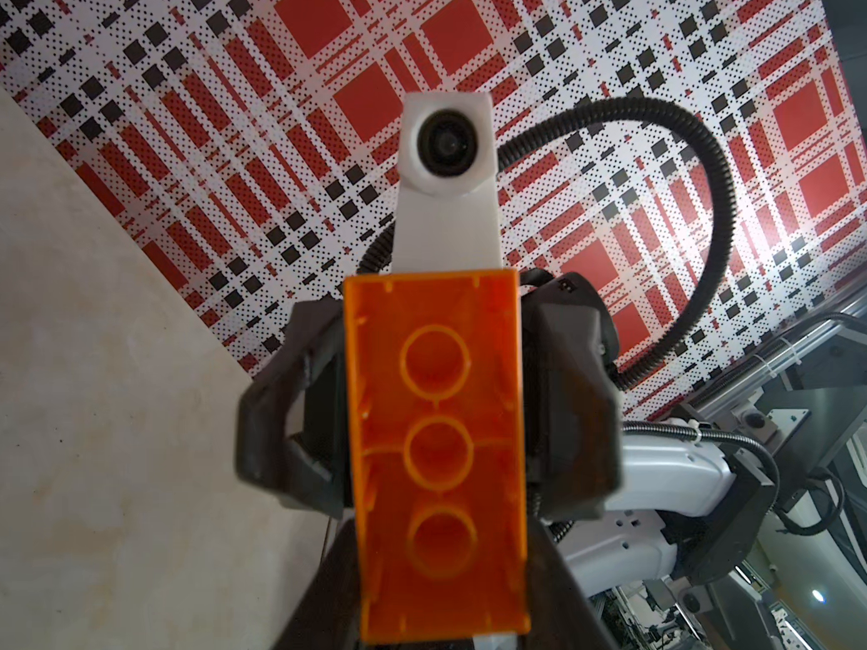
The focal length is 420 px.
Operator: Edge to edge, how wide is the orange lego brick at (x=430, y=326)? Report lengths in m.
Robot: From the image, the width of the orange lego brick at (x=430, y=326) is estimated at 0.033 m.
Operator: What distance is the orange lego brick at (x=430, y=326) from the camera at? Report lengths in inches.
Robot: From the lens, the orange lego brick at (x=430, y=326) is about 3.2 in away.
